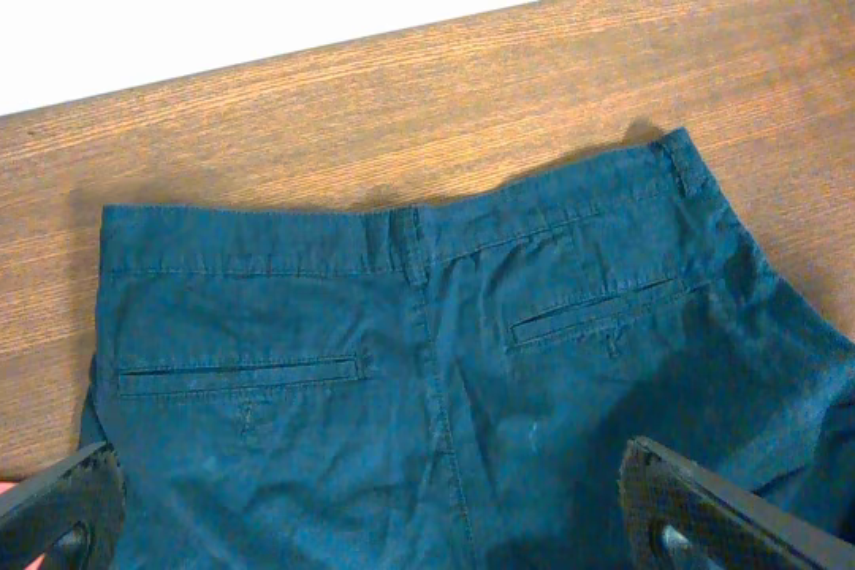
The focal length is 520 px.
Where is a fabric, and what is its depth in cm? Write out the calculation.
Pixel: (382, 379)
Edge pixels: (83, 421), (828, 325)
Size in the image = √((828 − 83)² + (421 − 325)²) = 751 px
Real size ≈ 48.2 cm
Distance = focal length × real size / size in the image = 520 × 48.2 / 751 = 33.4 cm
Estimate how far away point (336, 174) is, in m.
0.35
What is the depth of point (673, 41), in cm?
40.1
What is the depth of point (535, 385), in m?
0.34
